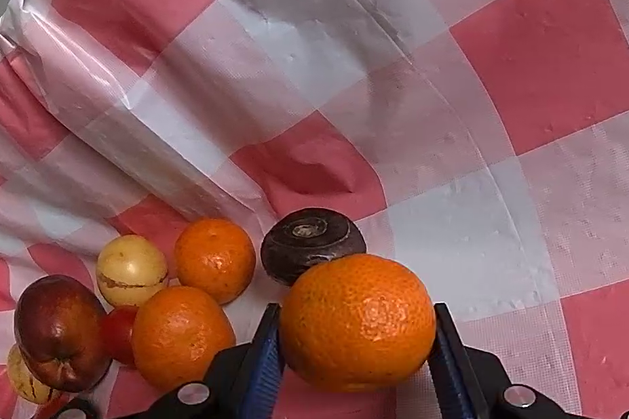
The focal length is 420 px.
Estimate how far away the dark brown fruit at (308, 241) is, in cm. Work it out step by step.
Physical span ≈ 3.8 cm
Opposite edges: (262, 262), (352, 222)
Span in the image = √((352 − 262)² + (262 − 222)²) = 98 px
Distance = focal length × physical span ÷ span in the image = 420 × 3.8 ÷ 98 = 16.3 cm
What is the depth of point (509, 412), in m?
0.07
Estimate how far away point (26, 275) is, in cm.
26.4
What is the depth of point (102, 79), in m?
0.14
